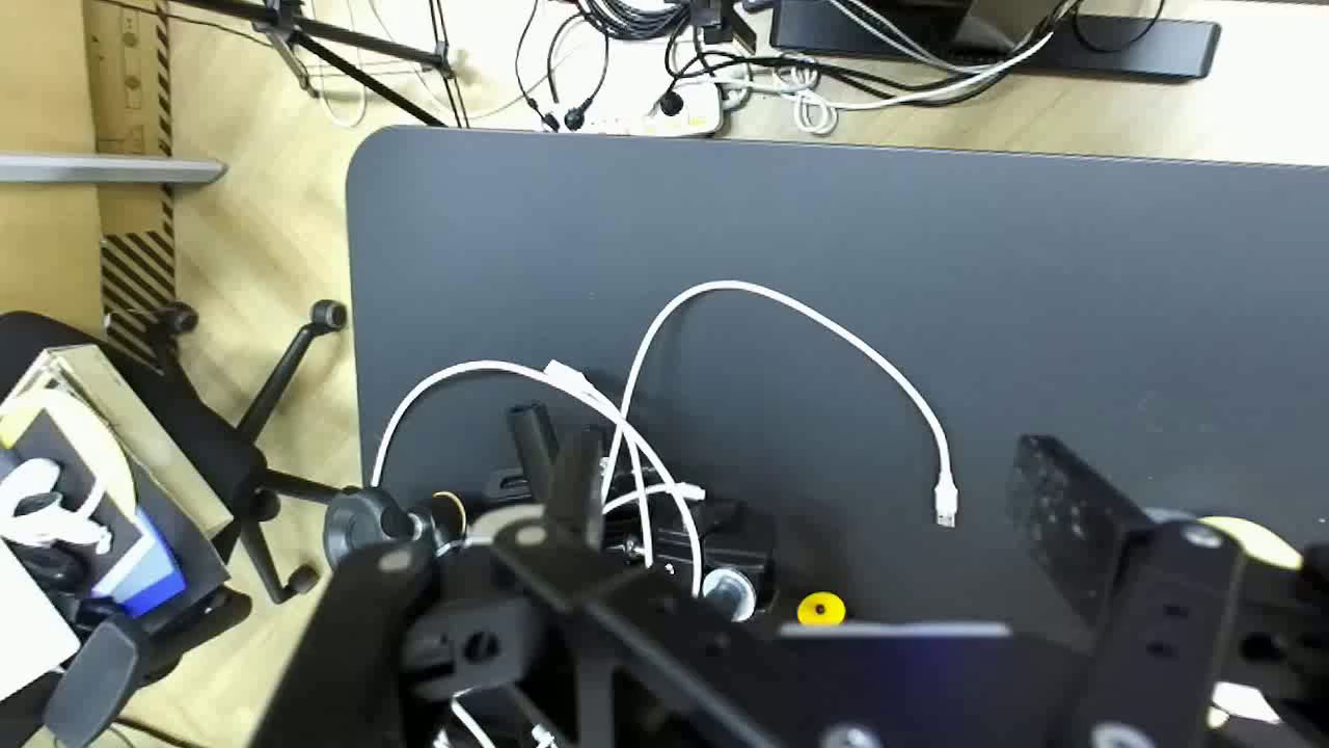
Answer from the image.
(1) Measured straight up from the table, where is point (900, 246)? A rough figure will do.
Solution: 0 mm
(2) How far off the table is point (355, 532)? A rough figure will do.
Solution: 131 mm
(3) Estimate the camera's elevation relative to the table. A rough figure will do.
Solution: 531 mm
